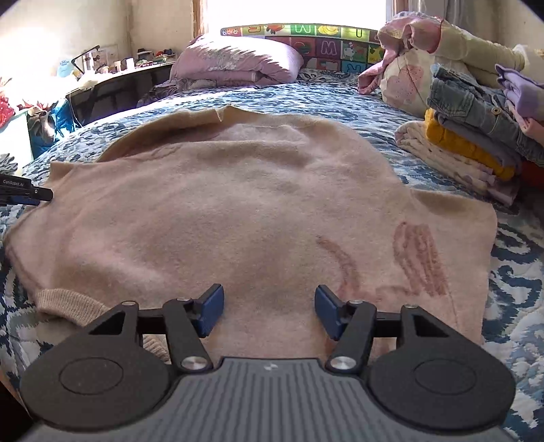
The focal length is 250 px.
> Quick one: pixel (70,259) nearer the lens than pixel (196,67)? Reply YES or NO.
YES.
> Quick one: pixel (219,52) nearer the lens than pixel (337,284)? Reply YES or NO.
NO.
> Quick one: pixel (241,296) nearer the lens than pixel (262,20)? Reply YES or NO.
YES.
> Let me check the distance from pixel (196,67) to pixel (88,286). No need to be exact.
~50 inches.
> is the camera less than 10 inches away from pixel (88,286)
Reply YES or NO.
YES.
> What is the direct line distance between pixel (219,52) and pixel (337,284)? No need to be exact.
~50 inches.
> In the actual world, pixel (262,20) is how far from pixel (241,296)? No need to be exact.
~75 inches.
